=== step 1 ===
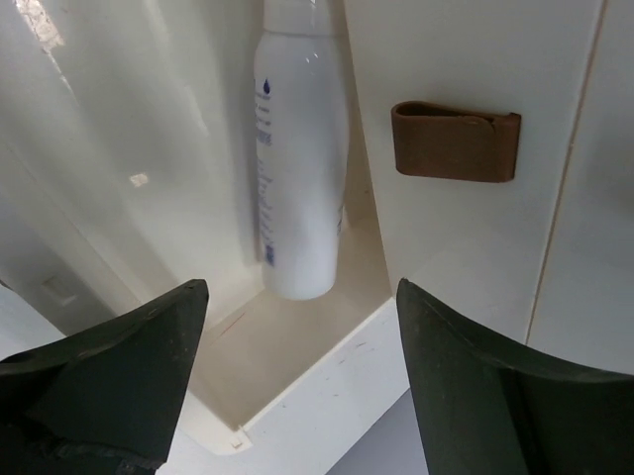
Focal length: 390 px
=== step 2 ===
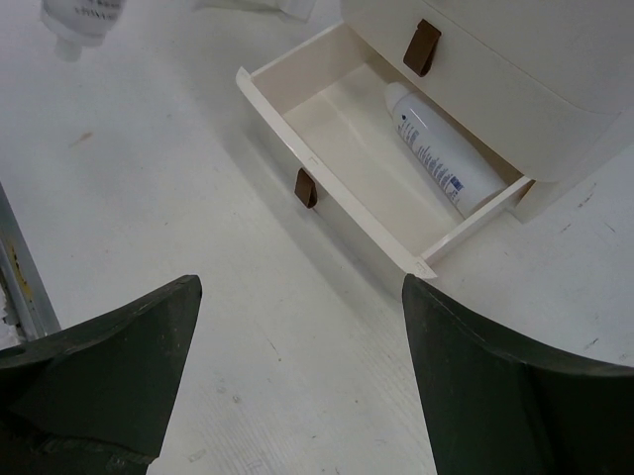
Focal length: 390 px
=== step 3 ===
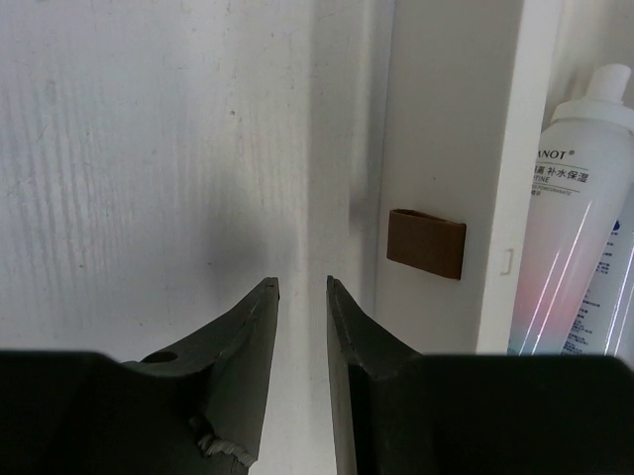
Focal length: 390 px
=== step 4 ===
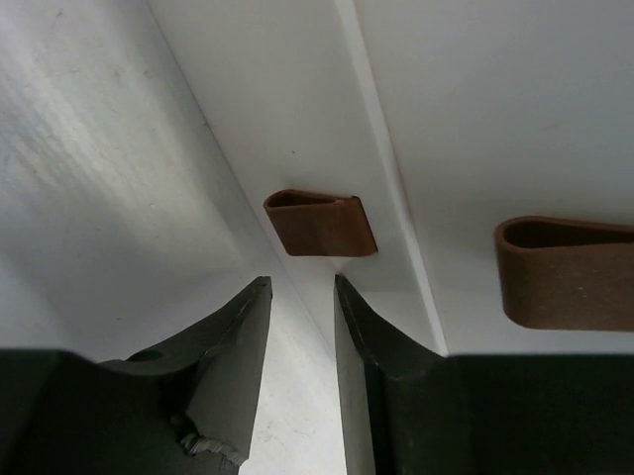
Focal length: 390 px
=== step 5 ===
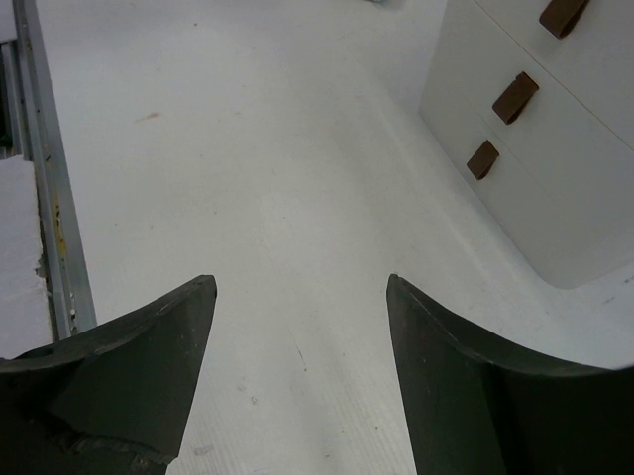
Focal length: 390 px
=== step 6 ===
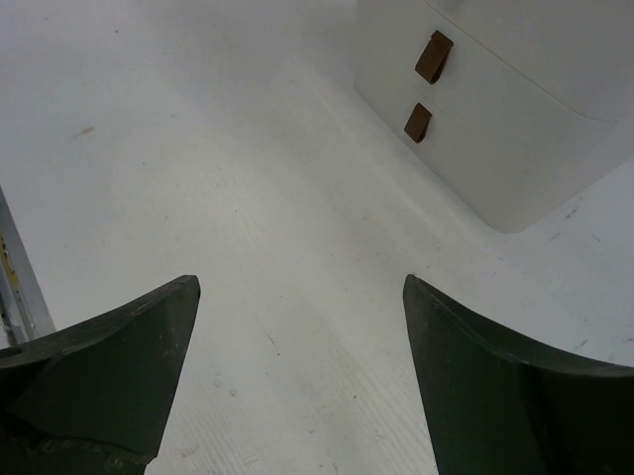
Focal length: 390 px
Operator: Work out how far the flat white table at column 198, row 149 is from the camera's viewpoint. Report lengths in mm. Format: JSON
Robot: {"result_mm": 437}
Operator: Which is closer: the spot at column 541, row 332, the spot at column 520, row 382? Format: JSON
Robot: {"result": "spot at column 520, row 382"}
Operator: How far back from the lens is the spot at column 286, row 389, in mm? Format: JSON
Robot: {"result_mm": 317}
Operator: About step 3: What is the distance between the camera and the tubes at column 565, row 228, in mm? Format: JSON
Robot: {"result_mm": 169}
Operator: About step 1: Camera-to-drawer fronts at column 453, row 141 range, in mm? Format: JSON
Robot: {"result_mm": 112}
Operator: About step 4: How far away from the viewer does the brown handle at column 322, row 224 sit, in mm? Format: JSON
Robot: {"result_mm": 117}
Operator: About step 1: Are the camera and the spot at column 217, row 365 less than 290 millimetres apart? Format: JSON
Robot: {"result": true}
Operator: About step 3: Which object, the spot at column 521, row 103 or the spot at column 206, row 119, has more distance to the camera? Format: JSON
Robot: {"result": "spot at column 206, row 119"}
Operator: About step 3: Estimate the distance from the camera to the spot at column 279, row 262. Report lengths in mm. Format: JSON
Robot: {"result_mm": 179}
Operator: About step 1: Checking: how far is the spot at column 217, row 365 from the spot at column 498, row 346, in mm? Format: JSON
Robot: {"result_mm": 172}
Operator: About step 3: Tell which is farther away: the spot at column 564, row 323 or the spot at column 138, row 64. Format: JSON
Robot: {"result": "spot at column 564, row 323"}
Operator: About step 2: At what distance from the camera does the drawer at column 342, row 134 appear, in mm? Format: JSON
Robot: {"result_mm": 420}
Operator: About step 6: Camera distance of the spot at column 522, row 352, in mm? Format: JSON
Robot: {"result_mm": 78}
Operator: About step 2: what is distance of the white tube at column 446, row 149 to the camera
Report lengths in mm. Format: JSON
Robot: {"result_mm": 356}
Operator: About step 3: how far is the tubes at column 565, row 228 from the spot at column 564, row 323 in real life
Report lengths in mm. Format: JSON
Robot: {"result_mm": 48}
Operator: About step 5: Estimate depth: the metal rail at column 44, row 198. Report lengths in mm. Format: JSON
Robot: {"result_mm": 419}
